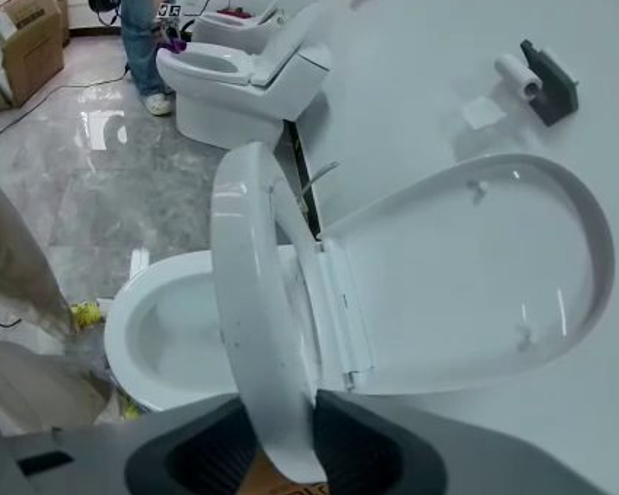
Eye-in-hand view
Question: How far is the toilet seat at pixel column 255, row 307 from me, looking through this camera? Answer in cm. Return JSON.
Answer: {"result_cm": 9.1}

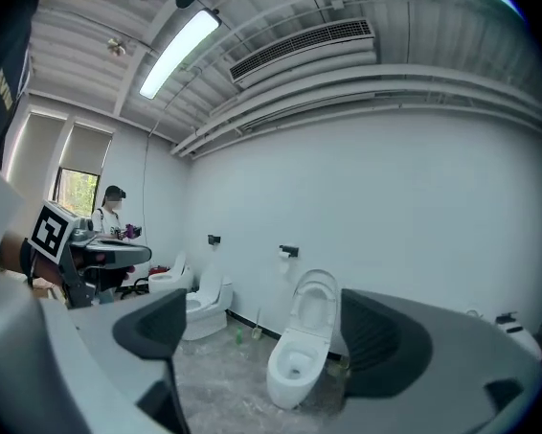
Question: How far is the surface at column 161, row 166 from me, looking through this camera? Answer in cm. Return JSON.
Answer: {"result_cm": 207.4}

